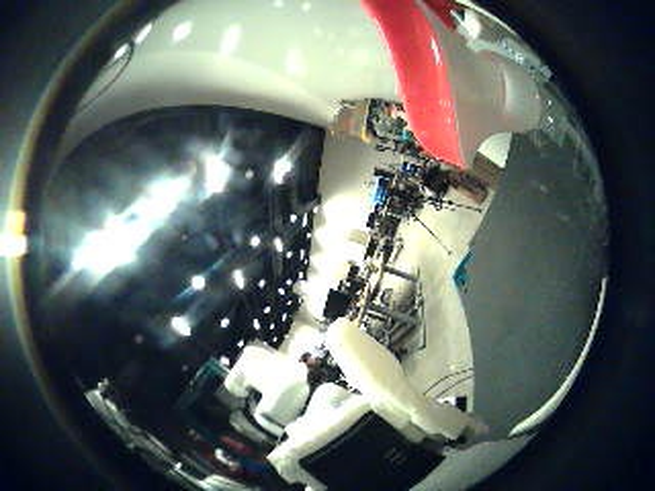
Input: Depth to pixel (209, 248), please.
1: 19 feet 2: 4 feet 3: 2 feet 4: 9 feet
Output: 4
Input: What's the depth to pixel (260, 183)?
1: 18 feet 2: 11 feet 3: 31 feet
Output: 2
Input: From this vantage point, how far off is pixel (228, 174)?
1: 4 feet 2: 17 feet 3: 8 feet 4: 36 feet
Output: 3
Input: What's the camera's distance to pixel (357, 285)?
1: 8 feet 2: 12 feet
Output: 1
